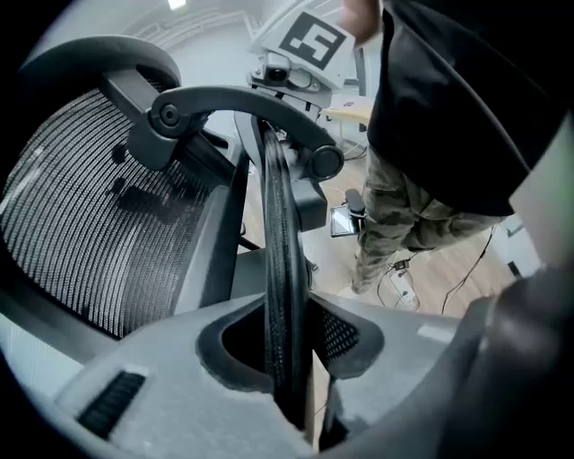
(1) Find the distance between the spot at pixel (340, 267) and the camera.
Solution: 103 centimeters
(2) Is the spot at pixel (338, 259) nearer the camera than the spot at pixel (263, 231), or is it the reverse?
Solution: The spot at pixel (338, 259)
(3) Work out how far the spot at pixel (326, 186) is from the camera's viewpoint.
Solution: 152 centimeters
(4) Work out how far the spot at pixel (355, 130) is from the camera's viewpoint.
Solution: 201 centimeters
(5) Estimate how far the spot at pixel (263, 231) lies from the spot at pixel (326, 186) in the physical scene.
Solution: 88 centimeters
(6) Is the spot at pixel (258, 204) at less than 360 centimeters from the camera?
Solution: Yes
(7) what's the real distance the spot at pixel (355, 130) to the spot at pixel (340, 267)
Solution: 243 centimeters
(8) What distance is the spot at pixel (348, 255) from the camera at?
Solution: 106 centimeters
